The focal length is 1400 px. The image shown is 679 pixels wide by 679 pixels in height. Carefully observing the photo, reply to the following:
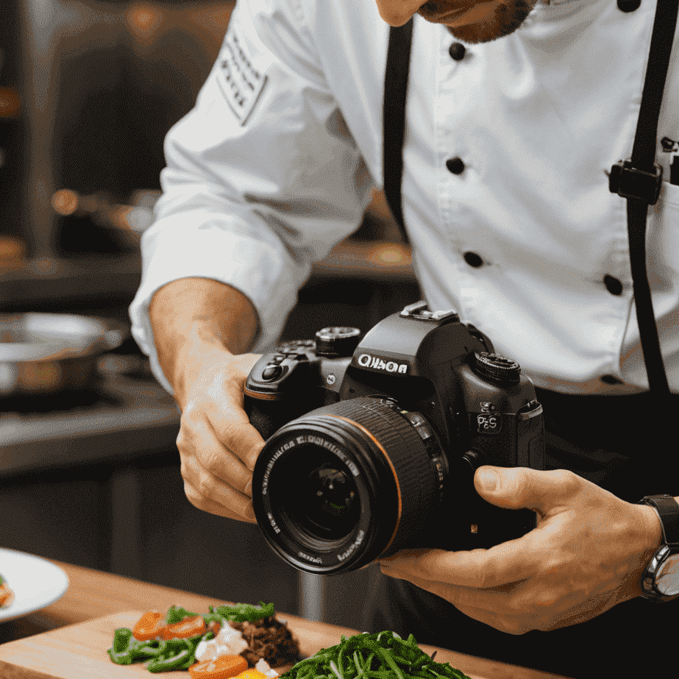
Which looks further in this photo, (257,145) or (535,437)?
(257,145)

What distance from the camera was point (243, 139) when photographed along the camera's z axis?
1.73m

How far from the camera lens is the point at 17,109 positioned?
3708mm

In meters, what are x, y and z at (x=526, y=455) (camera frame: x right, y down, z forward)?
(0.16, 0.10, 1.17)

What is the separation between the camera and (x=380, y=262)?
358cm

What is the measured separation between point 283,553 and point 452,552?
143 millimetres

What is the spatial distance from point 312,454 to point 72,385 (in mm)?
1795

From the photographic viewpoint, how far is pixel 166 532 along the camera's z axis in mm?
3028

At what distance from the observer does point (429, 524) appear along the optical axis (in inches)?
45.1

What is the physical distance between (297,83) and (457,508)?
707mm

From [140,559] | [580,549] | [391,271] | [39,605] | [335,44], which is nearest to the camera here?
[580,549]

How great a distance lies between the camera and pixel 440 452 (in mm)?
1147

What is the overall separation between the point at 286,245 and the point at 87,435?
110 centimetres

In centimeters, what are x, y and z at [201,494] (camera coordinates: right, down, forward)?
(-13, 15, 135)

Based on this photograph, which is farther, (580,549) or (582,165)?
(582,165)

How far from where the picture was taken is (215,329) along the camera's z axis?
62.9 inches

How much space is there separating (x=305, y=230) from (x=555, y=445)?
45cm

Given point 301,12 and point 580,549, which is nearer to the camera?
point 580,549

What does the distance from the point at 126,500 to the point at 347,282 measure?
0.97 meters

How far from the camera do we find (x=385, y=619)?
1.65 m

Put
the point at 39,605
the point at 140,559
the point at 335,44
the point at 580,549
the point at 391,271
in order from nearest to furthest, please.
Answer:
the point at 580,549
the point at 39,605
the point at 335,44
the point at 140,559
the point at 391,271

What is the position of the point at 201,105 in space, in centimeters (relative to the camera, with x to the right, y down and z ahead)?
(-18, -30, 182)

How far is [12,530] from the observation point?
2742 millimetres
